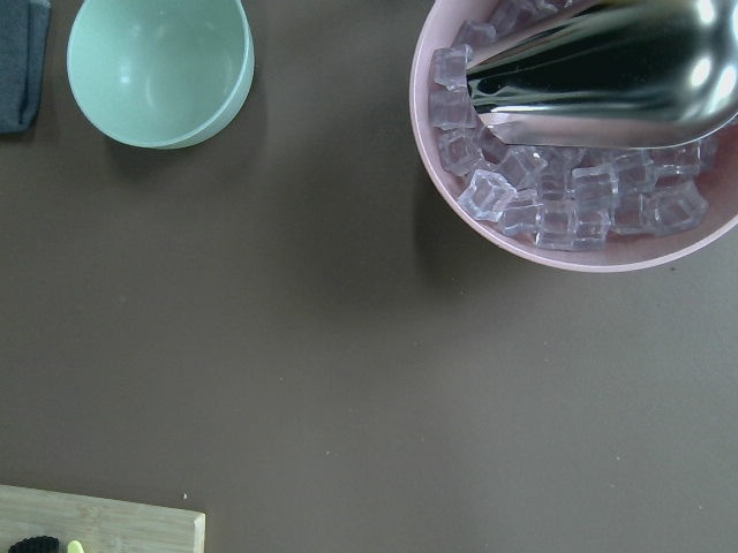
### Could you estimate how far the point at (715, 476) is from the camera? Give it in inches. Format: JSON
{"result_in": 13.8}

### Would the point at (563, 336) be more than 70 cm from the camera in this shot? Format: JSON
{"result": false}

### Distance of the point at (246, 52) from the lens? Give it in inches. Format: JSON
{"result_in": 14.4}

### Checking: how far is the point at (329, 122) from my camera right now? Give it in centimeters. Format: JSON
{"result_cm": 40.2}

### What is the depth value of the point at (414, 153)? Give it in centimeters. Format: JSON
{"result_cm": 39.1}

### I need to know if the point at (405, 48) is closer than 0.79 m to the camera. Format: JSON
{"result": true}

